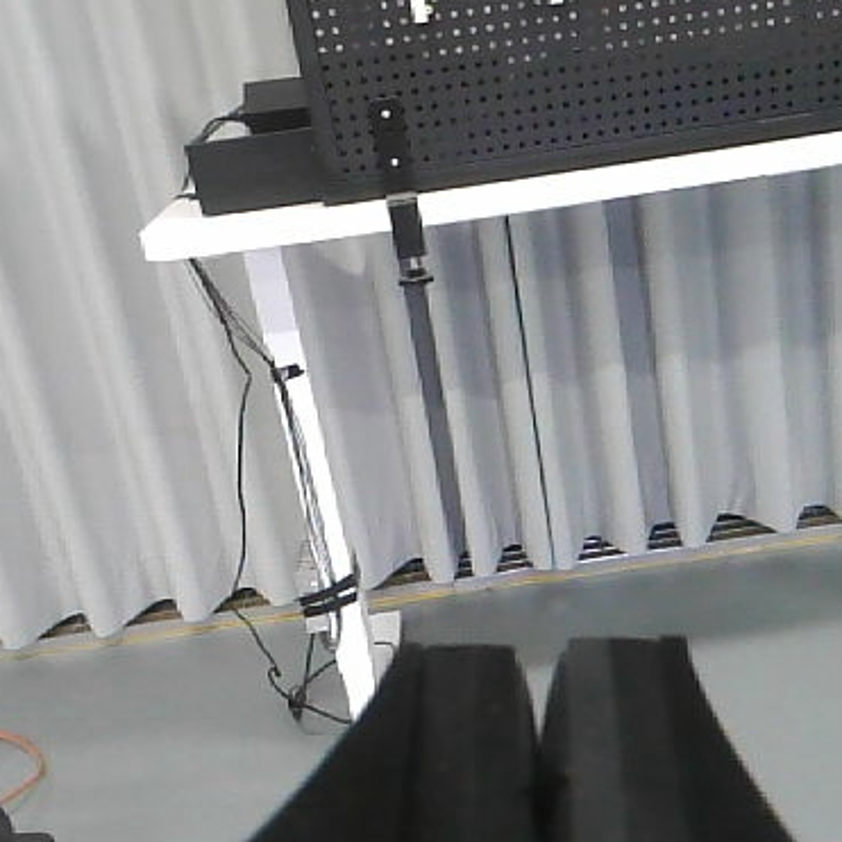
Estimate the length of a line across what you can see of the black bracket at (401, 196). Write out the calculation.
True size ≈ 17.5 cm
Endpoints: (384, 101), (417, 282)
Apparent size = √((417 − 384)² + (282 − 101)²) = 184 px
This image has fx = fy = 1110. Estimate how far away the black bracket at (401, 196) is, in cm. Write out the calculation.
Depth = focal length × true size ÷ apparent size = 1110 × 17.5 ÷ 184 = 105.6 cm
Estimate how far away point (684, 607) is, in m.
1.891
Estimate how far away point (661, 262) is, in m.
1.823
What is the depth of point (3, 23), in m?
1.660
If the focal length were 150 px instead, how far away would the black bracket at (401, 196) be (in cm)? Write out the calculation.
Depth = focal length × true size ÷ apparent size = 150 × 17.5 ÷ 184 = 14.3 cm
